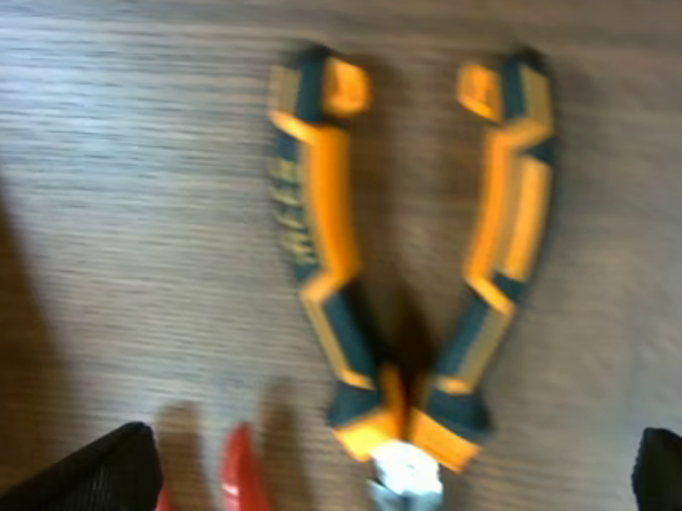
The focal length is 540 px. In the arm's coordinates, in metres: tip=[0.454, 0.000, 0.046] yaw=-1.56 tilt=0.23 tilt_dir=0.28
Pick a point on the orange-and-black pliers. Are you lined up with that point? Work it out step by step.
Orange-and-black pliers: pixel (420, 432)
Going straight down, the gripper lands at: (411, 338)
Error right in the image ≈ 0.003 m
Error up in the image ≈ -0.019 m
Image right, in the arm's axes = (cos(yaw), sin(yaw)) = (cos(-1.56), sin(-1.56)) = (0.011, -1.000)
Image up, in the arm's axes = (-sin(yaw), cos(yaw)) = (1.000, 0.011)
Move = error right × image right + error up × image up = 0.003 × (0.011, -1.000) + (-0.019) × (1.000, 0.011) = (-0.019, -0.003) m
New position = tip + move = (0.454, 0.000) + (-0.019, -0.003) = (0.435, -0.003) m
Length of the move = √((-0.019)² + (-0.003)²) = 0.019 m
Lined up (within 0.02 m)? 0.019 < 0.02, so yes
